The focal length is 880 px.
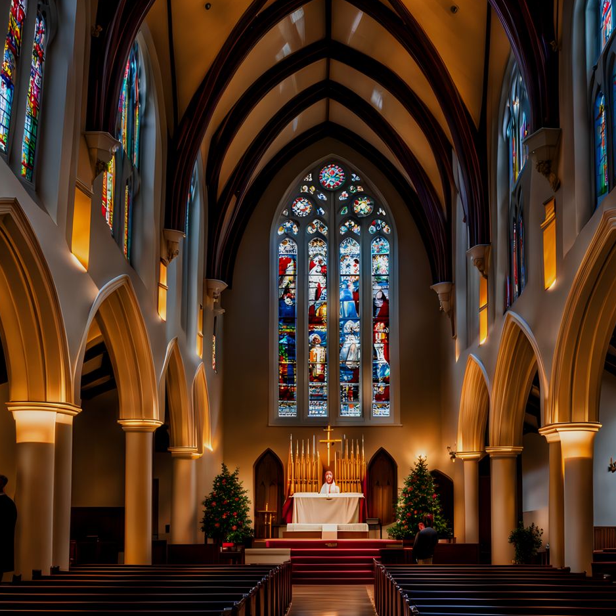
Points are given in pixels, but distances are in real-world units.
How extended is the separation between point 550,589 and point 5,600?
4580 mm

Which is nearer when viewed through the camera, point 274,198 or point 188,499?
point 188,499

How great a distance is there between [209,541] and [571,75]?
14.0m

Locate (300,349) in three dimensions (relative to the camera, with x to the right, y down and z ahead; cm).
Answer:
(-21, 115, 2413)

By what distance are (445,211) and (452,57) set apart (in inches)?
222

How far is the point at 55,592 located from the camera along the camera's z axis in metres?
7.20

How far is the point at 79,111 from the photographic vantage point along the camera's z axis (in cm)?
1103

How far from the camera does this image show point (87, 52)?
37.4 ft

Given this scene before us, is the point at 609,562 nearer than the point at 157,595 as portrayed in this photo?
No

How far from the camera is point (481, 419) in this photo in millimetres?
19549

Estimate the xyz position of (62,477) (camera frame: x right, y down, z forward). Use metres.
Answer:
(-2.92, 2.02, 10.46)

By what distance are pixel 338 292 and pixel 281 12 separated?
910 centimetres

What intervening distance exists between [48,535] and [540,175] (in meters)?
8.66

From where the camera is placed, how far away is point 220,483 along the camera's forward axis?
2008cm

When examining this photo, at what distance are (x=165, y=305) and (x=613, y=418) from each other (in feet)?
35.0

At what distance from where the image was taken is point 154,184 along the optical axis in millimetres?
15252

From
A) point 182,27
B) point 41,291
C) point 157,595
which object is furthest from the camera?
point 182,27

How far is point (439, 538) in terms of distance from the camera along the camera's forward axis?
20.8 metres

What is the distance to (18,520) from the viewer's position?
31.6 ft

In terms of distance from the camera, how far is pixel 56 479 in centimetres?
1045

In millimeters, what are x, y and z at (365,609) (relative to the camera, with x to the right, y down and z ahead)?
(840, 4401, 12706)

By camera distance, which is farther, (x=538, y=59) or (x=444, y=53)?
(x=444, y=53)

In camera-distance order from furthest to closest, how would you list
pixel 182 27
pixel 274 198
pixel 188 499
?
pixel 274 198
pixel 188 499
pixel 182 27
